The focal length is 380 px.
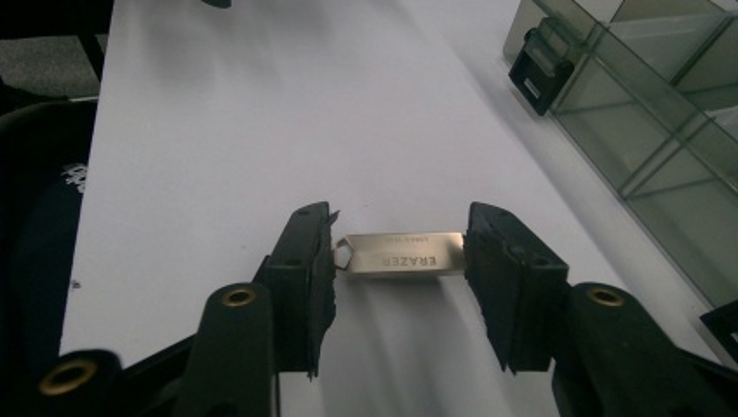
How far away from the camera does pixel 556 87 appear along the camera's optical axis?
0.151 metres

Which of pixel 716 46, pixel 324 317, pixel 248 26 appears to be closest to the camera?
pixel 324 317

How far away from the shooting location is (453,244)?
0.315 ft

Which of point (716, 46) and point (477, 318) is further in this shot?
point (716, 46)

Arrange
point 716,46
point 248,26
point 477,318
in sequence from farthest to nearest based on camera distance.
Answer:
point 248,26, point 716,46, point 477,318

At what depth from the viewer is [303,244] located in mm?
77

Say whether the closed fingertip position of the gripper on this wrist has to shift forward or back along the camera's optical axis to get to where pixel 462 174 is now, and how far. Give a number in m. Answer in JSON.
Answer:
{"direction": "forward", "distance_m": 0.033}

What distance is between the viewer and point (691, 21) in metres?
0.146

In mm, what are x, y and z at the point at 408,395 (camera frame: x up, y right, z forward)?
(-49, 11, 99)

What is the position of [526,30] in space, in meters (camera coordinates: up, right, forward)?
(0.080, 0.071, 0.169)

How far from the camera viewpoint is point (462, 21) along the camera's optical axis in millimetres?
214

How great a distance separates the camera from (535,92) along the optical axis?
0.539 feet

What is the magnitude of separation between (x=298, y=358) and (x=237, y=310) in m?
0.017

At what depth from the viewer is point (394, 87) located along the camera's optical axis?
6.85 inches

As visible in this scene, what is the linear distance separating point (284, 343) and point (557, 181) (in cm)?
12.3

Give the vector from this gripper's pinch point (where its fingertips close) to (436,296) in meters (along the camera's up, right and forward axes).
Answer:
(-0.020, 0.012, 0.003)

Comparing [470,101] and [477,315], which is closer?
[477,315]

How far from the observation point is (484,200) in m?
0.138

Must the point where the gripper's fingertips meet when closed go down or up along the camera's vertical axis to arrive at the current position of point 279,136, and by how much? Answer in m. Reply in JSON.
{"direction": "up", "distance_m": 0.035}

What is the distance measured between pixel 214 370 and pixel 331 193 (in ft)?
0.297

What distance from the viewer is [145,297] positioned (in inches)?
4.32

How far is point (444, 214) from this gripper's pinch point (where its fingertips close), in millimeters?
29

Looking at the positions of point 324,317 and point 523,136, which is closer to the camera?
point 324,317

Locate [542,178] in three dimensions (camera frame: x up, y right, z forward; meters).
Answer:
(0.012, 0.068, 0.147)

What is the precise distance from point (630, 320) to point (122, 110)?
0.591 ft

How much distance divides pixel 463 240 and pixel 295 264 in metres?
0.046

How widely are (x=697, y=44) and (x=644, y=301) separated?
0.381ft
